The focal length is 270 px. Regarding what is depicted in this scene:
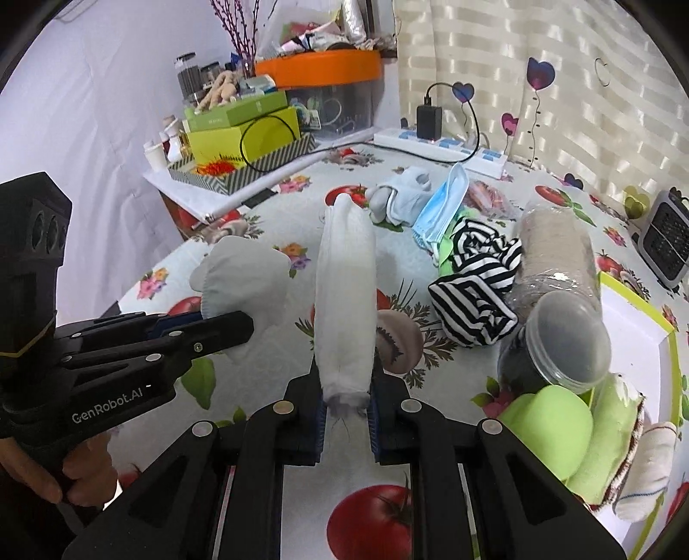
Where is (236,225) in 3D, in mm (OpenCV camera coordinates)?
(-123, -74, 283)

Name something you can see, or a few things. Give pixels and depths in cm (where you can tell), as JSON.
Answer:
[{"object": "small heater", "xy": [665, 237]}, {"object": "black-and-white striped cloth", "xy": [473, 284], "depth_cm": 15.3}, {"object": "blue face mask", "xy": [443, 206], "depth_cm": 18.2}, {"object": "clear plastic jar", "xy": [555, 301]}, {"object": "power strip", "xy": [443, 144], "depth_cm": 34.9}]

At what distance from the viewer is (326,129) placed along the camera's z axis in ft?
1.487

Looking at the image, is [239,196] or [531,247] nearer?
[531,247]

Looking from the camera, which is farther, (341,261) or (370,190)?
(370,190)

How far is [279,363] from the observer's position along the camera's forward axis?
6.53 inches

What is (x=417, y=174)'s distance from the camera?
22.6cm

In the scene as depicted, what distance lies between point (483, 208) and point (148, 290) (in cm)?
36.5

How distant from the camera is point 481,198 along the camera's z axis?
236 mm

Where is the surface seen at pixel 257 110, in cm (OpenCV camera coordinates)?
(-14.1, -29.8, 34.8)

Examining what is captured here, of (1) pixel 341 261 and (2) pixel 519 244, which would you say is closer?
(1) pixel 341 261

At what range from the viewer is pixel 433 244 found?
7.32 inches

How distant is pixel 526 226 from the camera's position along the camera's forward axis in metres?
0.175

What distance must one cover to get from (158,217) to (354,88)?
76.4 cm

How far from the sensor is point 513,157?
0.361 meters

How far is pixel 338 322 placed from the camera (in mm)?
99

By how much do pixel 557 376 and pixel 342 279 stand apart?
111 millimetres

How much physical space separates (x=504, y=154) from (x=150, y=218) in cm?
102.8
